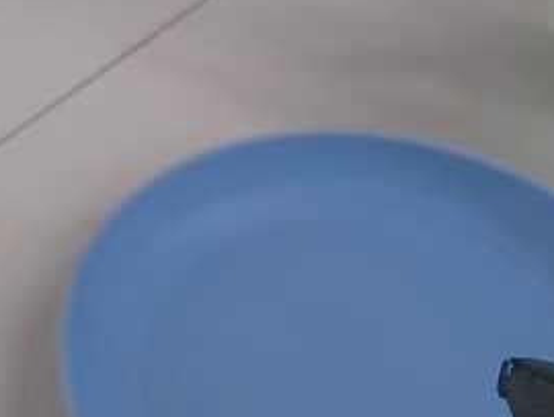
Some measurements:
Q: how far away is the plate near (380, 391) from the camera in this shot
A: About 0.245m
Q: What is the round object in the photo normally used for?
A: Holding or serving food
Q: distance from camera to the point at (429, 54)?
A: About 0.409m
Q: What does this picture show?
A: It shows a blurry close-up of an empty blue plate on a pale surface, with a dark gripper tip at the lower right.
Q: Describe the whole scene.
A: A plain, empty blue plate rests on a pale, whitish-grey surface and is partly cut off by the edge of the frame. A thin dark line crosses the surface at the upper left, and the tip of a dark gripper shows at the lower right. The picture is somewhat blurry.
